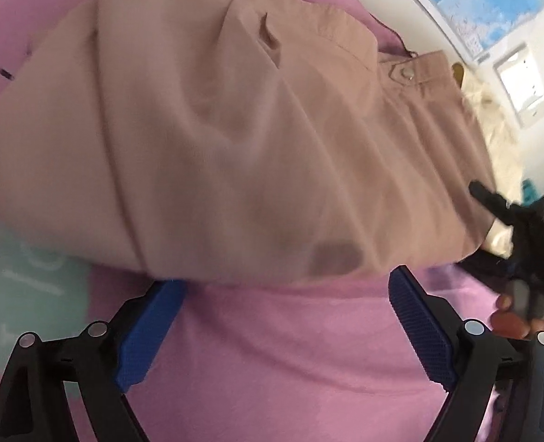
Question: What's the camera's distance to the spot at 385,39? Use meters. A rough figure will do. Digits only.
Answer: 0.30

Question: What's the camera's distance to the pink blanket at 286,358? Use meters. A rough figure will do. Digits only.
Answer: 0.12

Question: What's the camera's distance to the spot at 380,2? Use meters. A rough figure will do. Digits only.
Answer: 0.26

